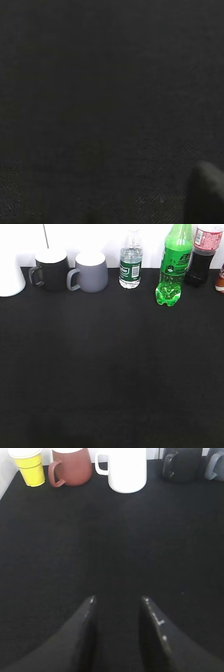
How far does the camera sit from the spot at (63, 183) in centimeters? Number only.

29.1

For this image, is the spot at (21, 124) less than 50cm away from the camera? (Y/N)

Y

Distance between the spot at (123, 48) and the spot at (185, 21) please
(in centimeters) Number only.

6.8

